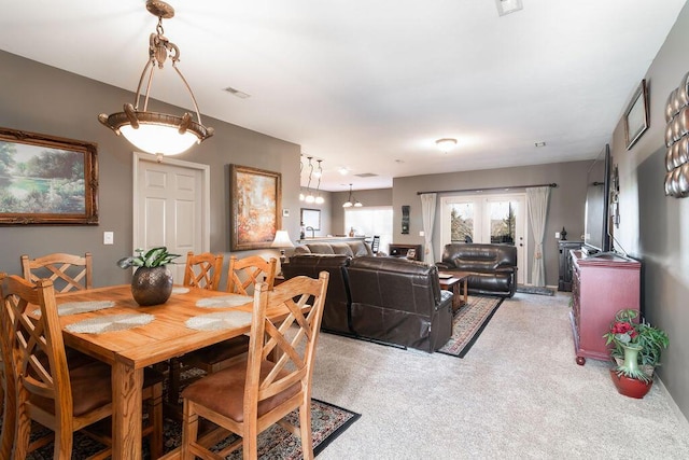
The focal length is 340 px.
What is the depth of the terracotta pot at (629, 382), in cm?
231.6
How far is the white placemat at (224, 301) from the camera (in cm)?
211.3
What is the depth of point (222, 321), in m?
1.692
